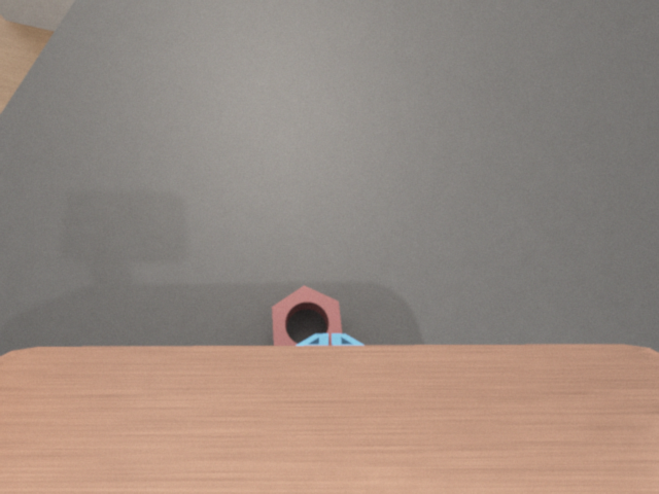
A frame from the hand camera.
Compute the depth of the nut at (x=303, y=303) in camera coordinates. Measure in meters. 0.153 m
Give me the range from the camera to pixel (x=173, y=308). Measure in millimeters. 161 mm
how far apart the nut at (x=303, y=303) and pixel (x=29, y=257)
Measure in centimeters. 11.7 cm
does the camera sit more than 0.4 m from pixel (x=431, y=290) No
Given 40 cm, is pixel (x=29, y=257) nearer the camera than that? Yes
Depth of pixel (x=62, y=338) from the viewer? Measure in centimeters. 15.4 cm
